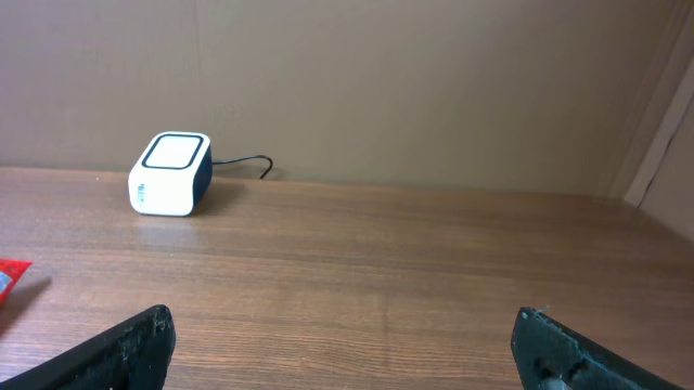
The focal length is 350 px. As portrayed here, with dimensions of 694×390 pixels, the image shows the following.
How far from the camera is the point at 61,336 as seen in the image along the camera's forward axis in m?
0.30

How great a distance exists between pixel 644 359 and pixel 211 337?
39.4 cm

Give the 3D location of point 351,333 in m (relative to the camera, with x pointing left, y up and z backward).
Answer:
(-0.008, -0.130, -0.327)

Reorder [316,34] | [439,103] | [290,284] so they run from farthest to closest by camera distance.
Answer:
[439,103] → [316,34] → [290,284]

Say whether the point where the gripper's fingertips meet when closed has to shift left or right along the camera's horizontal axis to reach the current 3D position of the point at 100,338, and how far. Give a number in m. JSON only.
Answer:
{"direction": "left", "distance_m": 0.050}

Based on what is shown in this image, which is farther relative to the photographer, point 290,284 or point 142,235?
point 142,235

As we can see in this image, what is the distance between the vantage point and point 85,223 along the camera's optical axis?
18.33 inches

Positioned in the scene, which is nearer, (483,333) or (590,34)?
(483,333)

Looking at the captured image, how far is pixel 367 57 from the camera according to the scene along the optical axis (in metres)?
0.55

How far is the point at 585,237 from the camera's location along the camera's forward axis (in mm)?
509

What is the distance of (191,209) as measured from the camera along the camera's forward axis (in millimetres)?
491

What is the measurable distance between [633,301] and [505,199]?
25.0 cm

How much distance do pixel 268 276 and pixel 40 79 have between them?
520 millimetres

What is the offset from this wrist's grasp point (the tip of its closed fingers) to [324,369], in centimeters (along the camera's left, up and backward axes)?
(1.5, -11.1, -19.5)

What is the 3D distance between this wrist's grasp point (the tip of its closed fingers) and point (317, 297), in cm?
28.2

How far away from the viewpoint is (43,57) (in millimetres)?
548

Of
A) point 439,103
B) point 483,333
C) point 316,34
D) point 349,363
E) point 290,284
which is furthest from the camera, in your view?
point 439,103

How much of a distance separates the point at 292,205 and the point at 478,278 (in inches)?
11.27

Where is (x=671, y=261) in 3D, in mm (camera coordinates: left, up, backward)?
(-440, -91, -467)

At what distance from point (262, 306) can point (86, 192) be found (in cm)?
39.2

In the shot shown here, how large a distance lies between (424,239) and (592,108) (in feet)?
1.25

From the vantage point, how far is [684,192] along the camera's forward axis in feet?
1.81

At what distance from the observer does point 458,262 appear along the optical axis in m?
0.44

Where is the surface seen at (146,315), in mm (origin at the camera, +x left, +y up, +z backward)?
(47, -29, -84)

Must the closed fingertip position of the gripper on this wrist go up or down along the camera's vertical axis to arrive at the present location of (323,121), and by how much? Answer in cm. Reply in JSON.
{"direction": "up", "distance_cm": 15.6}

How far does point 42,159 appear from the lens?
2.033 feet
